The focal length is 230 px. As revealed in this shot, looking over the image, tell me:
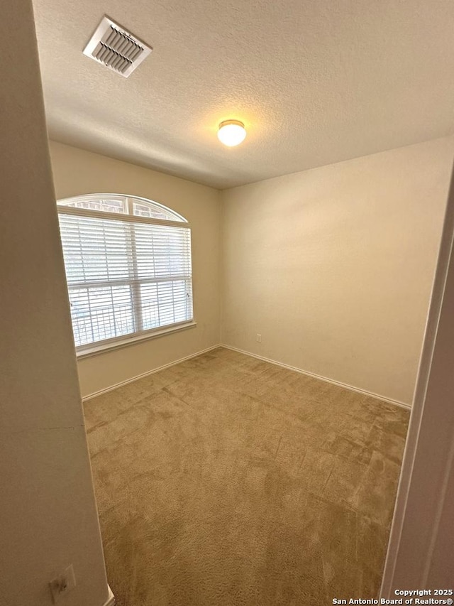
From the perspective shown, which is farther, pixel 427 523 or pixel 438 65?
pixel 438 65

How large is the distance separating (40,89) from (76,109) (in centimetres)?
141

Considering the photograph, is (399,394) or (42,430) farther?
(399,394)

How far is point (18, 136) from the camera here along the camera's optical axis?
2.01 feet

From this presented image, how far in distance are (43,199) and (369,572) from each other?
2.11 metres

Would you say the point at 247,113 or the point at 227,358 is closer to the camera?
the point at 247,113

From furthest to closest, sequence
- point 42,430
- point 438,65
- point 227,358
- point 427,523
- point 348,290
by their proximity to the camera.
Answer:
point 227,358 > point 348,290 > point 438,65 > point 42,430 > point 427,523

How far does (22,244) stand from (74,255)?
1.99 m

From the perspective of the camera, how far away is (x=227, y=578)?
1.11 metres

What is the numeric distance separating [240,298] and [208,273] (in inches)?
26.1

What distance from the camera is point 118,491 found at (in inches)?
60.2

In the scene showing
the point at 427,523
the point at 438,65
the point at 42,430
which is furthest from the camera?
the point at 438,65

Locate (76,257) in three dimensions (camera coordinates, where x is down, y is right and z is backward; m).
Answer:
(-0.47, -1.56, -2.37)

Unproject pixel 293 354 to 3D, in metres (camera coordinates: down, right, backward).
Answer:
(0.73, 0.94, -3.21)

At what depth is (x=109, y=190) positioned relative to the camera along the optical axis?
8.20 ft

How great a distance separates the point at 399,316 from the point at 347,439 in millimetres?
1339

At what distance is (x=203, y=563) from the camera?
1.16m

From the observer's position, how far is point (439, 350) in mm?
536

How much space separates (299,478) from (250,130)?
272 centimetres

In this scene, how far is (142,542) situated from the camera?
1.25 m

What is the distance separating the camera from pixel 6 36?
0.56 metres

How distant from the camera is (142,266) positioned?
2.93 metres

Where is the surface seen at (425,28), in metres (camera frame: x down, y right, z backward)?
(-1.27, 0.92, -1.06)
